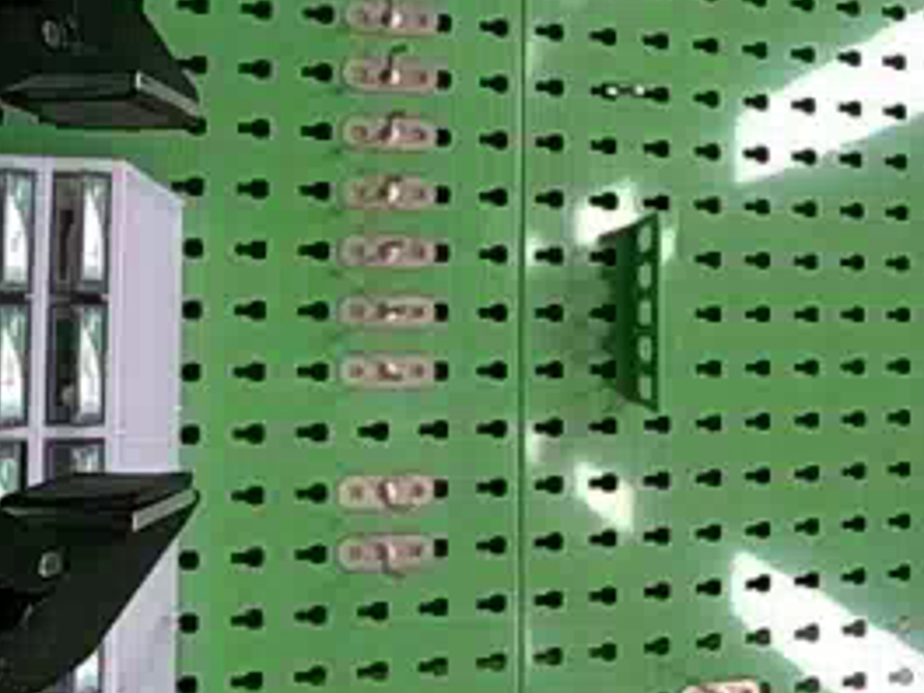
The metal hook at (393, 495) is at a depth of 0.649 m.
